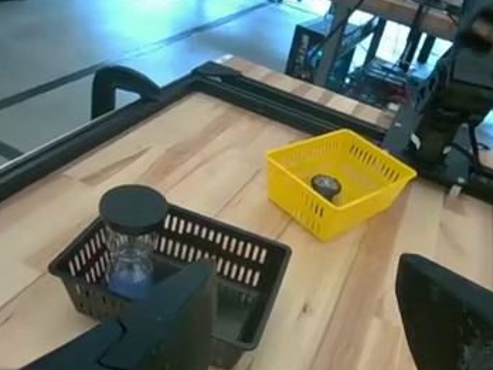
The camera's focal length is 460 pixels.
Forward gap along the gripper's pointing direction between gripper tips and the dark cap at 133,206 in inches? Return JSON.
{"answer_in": 7.7}
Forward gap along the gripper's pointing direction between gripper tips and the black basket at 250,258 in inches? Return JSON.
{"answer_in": 10.1}
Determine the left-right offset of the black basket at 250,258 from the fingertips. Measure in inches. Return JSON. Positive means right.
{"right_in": -1.1}
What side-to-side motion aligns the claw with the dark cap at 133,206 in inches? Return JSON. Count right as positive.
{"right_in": -4.1}
